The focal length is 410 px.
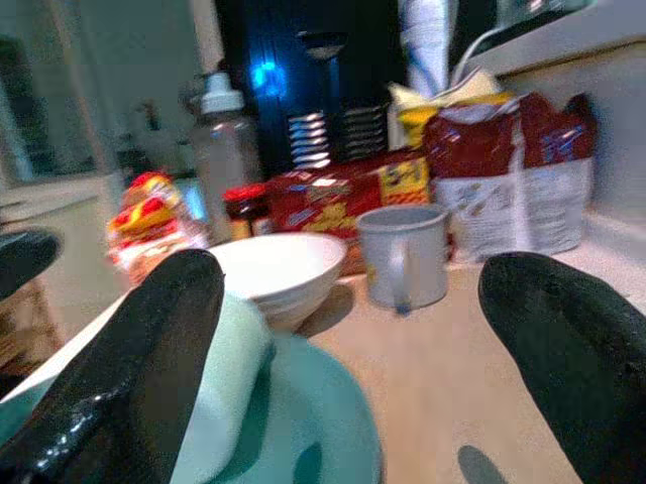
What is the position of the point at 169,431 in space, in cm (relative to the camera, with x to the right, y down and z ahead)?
(-2.7, 3.3, 7.0)

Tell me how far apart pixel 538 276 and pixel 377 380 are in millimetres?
210

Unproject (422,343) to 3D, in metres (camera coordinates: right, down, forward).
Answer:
(0.074, 0.080, 0.307)

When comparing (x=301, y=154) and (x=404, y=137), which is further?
(x=301, y=154)

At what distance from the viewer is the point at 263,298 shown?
288 millimetres

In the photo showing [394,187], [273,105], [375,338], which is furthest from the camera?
[273,105]

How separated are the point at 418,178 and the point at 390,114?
200mm

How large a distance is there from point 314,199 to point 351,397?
0.261 m

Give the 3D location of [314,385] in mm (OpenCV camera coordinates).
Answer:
(-6, 87, 237)

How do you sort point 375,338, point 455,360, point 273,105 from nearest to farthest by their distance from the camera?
point 455,360
point 375,338
point 273,105

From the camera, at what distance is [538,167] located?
0.418 metres

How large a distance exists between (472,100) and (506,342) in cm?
51.6

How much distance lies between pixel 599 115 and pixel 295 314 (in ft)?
1.210

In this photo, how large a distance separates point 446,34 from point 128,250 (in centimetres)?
54.6

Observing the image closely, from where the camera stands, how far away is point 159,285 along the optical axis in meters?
0.077

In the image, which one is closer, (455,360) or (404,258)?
(455,360)

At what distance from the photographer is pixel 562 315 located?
0.072 meters

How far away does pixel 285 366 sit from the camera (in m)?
0.258

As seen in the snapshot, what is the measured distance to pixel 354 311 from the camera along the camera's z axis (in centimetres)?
37.4

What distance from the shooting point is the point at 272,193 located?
45.2cm

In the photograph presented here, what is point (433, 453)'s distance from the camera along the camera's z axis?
20.8 cm

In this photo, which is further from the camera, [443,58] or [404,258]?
[443,58]

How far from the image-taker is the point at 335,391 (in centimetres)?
22.5
